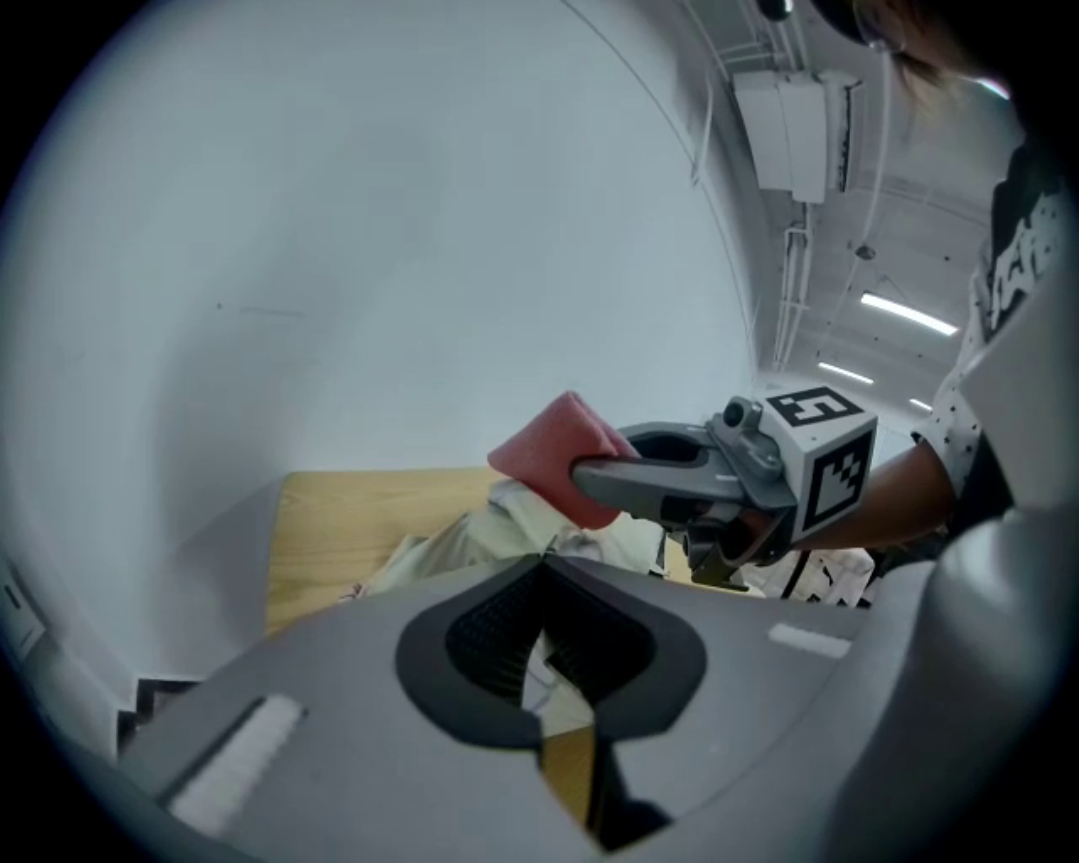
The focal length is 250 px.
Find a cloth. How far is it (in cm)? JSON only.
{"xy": [548, 447], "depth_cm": 16.3}
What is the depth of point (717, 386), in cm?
175.1
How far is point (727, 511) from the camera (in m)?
0.128
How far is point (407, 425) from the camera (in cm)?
43.1
